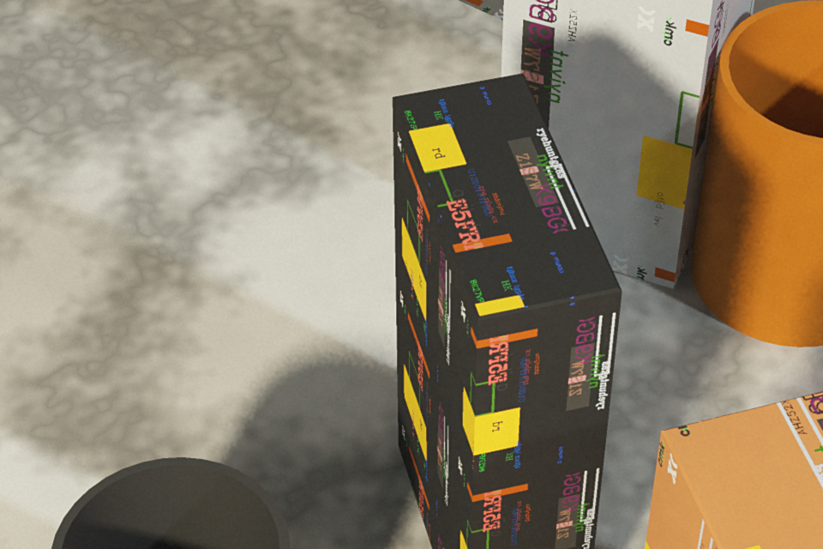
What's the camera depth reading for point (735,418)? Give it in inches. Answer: 20.4 inches.
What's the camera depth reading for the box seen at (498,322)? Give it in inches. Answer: 20.3 inches.
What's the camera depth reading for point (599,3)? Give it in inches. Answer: 26.0 inches.
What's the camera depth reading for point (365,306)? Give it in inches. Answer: 29.1 inches.
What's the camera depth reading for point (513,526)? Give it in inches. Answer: 23.1 inches.
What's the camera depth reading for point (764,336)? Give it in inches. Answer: 28.5 inches.
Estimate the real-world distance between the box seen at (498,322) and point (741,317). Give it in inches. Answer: 9.0 inches.
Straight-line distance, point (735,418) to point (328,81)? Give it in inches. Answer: 13.8 inches.
